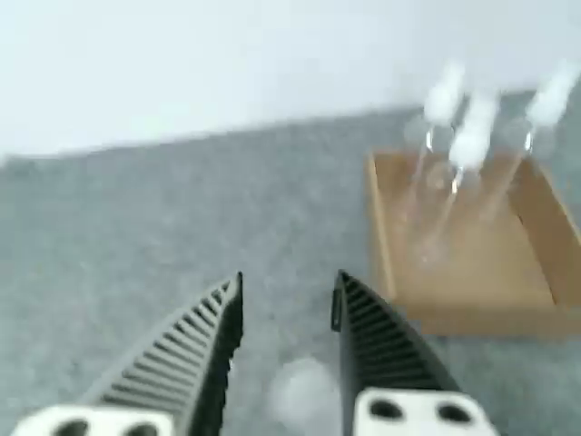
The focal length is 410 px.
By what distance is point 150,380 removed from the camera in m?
0.082

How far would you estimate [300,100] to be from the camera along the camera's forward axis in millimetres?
562

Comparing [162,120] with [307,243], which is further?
[162,120]

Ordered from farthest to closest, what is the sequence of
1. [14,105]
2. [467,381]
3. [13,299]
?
[14,105], [13,299], [467,381]

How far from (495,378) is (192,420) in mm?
282

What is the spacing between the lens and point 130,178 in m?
0.476

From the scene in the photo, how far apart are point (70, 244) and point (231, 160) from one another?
197 millimetres

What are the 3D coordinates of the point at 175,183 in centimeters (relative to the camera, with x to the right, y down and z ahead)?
(-12.9, -4.1, 46.9)

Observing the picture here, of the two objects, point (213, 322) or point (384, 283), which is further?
point (384, 283)

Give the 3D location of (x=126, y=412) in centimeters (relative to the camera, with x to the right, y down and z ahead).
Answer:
(-2.8, 3.4, 7.2)

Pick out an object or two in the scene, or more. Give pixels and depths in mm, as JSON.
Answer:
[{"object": "box", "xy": [472, 318], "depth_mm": 301}]

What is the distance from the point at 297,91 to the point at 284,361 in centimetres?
36.8

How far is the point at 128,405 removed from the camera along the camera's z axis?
0.077 meters

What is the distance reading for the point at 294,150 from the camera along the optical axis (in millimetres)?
506

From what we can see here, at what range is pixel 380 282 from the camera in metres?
0.338

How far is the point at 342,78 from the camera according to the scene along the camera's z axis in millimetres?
555

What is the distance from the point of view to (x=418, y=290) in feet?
1.238

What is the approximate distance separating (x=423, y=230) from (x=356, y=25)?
26.7 centimetres
